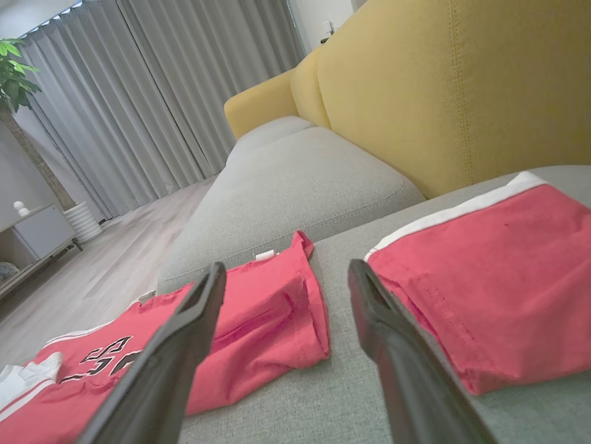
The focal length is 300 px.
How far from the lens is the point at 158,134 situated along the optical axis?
11.348 feet

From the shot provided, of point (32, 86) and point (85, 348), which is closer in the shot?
point (85, 348)

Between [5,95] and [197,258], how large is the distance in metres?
3.31

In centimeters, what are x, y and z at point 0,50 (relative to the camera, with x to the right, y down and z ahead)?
(-251.9, -147.8, 247.6)

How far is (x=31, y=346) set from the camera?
1.30 metres

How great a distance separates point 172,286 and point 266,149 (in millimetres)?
868

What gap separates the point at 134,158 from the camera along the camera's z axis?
351.5cm

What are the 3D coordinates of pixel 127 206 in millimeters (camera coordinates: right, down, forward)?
(-2086, -195, 3680)

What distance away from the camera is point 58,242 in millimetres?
2454

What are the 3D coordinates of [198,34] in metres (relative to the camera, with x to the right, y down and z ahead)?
(-0.992, -1.912, 3.172)

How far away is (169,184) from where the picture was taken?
3.65m

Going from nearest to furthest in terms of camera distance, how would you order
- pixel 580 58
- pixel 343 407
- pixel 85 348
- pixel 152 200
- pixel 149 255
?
pixel 343 407, pixel 85 348, pixel 580 58, pixel 149 255, pixel 152 200

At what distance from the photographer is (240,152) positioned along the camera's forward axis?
178.9 centimetres

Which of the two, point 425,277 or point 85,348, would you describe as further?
point 85,348

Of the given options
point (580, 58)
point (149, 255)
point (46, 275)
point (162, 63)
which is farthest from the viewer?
point (162, 63)

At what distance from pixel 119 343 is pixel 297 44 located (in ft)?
11.76

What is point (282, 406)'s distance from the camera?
0.18m

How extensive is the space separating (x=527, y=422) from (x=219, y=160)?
12.175ft

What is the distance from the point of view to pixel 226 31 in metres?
3.19

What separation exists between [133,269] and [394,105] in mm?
1673

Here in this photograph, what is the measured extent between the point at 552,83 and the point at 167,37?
3.60 metres

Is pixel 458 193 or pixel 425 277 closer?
pixel 425 277

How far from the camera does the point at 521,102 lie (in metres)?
0.46
